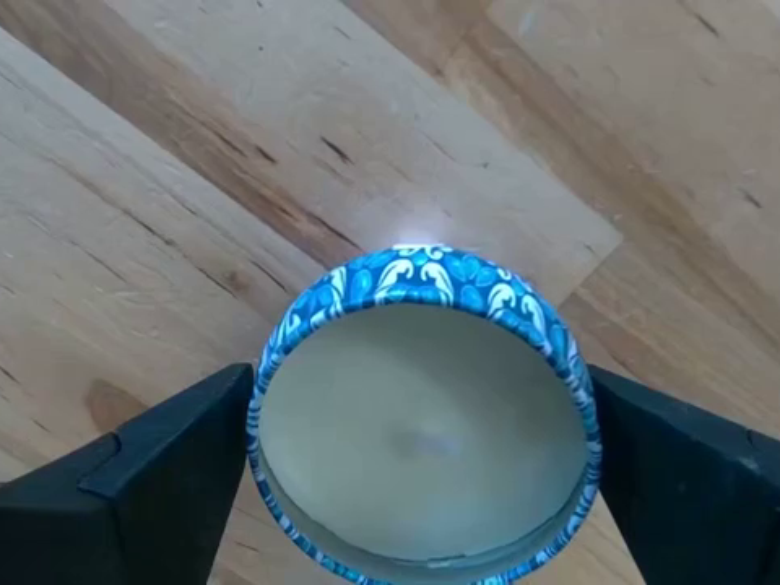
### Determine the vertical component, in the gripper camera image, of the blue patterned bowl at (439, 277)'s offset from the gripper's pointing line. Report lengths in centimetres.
2.9 cm up

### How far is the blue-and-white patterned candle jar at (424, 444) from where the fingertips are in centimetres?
1.7 cm

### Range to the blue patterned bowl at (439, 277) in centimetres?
8.2 cm

